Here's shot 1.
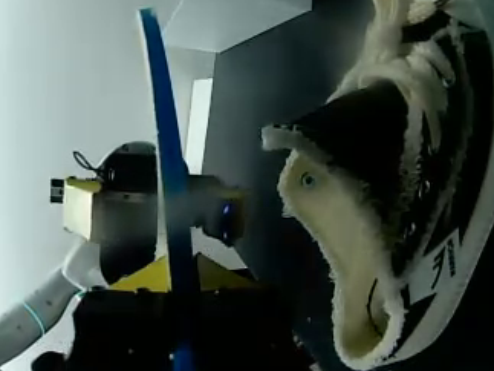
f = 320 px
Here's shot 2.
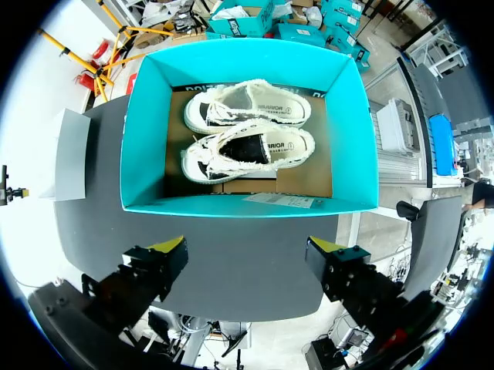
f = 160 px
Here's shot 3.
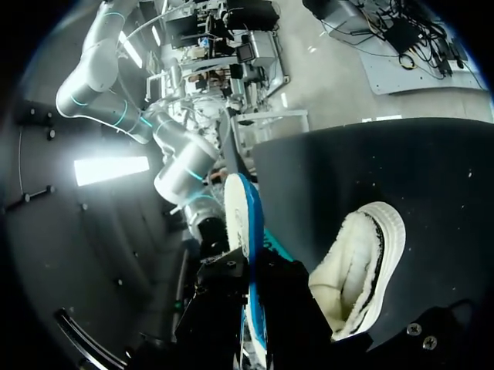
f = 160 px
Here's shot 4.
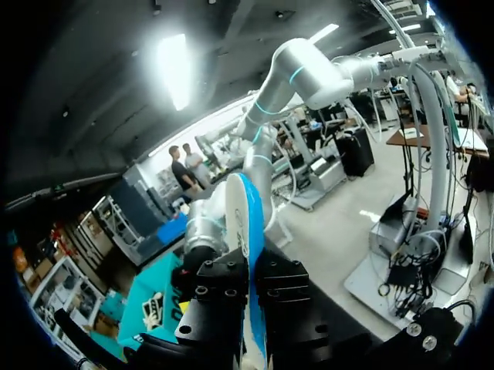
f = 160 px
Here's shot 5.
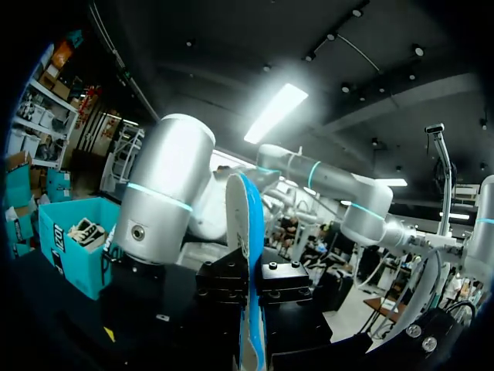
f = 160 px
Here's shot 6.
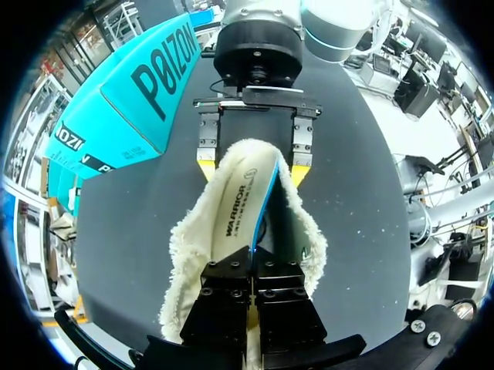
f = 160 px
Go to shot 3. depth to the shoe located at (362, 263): 0.18 m
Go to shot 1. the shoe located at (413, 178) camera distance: 0.11 m
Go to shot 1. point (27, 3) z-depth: 1.10 m
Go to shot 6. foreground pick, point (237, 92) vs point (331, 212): point (237, 92)
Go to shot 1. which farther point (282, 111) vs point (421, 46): point (282, 111)
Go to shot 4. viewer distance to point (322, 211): 1.69 m
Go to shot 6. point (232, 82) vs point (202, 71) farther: point (202, 71)
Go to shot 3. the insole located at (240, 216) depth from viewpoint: 0.12 m
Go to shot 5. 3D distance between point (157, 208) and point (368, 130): 3.16 m
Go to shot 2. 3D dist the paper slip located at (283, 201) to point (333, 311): 1.74 m
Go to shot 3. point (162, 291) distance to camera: 2.78 m
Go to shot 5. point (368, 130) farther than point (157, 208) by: 2.05 m
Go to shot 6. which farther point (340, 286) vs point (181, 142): point (181, 142)
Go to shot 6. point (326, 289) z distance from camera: 0.15 m
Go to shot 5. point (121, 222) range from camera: 0.14 m
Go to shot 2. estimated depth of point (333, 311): 1.10 m
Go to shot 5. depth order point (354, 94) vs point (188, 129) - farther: point (354, 94)
